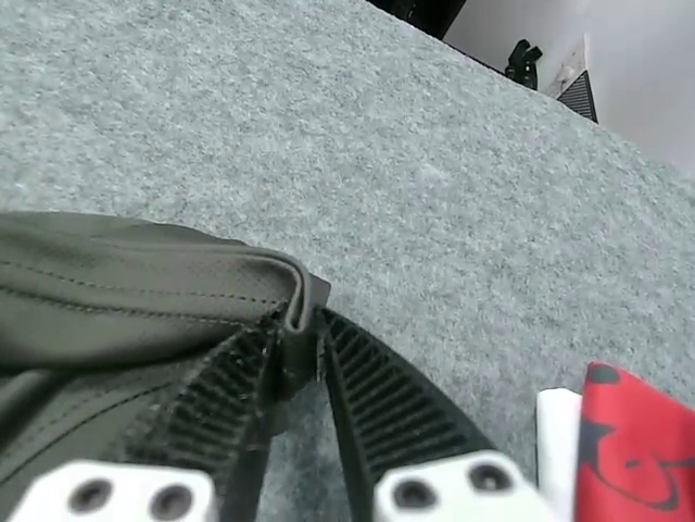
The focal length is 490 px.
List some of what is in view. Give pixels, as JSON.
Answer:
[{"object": "hem", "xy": [301, 310]}]

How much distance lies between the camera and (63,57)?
21.7 cm

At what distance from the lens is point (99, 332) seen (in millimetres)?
143

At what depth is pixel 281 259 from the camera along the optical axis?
0.153 meters

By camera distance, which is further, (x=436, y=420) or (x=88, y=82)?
(x=88, y=82)

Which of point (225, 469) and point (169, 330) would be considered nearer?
point (225, 469)

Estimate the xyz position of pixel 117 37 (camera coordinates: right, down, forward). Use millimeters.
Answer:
(-105, -101, 232)

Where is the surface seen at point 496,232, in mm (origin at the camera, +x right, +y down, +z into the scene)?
(74, -10, 234)

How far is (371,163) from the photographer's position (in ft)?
0.768

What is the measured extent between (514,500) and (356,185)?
0.166m

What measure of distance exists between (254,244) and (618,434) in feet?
0.473

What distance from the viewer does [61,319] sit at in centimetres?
14.3

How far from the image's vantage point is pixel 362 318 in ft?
0.618

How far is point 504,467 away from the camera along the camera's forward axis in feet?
0.259

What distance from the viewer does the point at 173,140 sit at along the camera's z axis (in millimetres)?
209

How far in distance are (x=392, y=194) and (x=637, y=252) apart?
0.135 m
